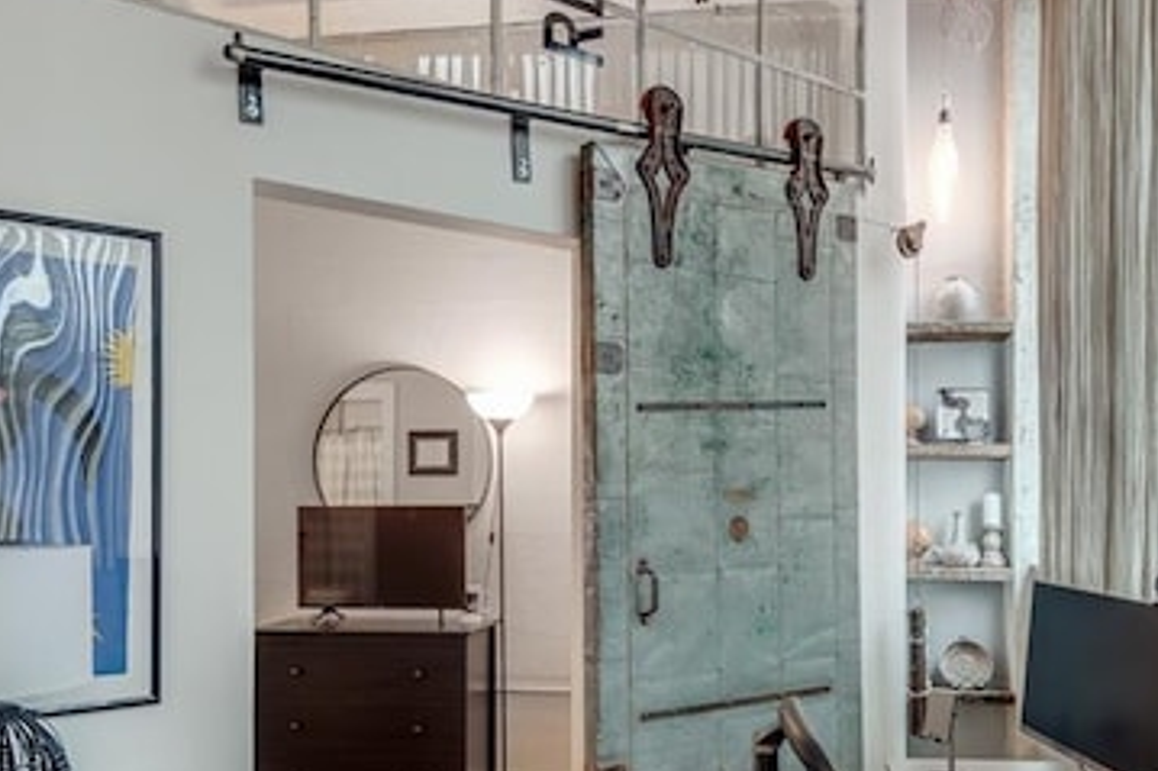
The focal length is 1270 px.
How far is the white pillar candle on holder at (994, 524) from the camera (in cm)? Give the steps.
Endpoints: (989, 490), (993, 567)
Physical size ~ 33.3 cm
Apparent size = sqrt((993 - 989)**2 + (567 - 490)**2) = 77 px
Depth = focal length * physical size / apparent size = 1270 * 33.3 / 77 = 549.2 cm
